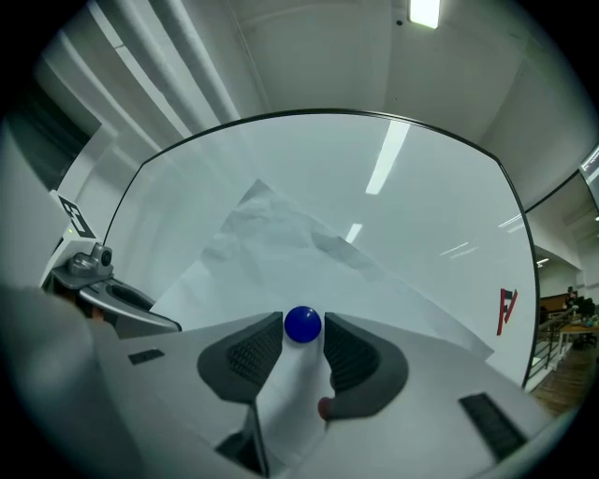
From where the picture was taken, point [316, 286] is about 116 millimetres away.
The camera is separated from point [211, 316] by 119 millimetres.
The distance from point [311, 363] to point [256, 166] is 233 millimetres.
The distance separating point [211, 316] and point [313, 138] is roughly 264 millimetres.
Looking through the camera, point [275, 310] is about 114 millimetres away.
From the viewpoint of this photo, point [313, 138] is 185 millimetres away.
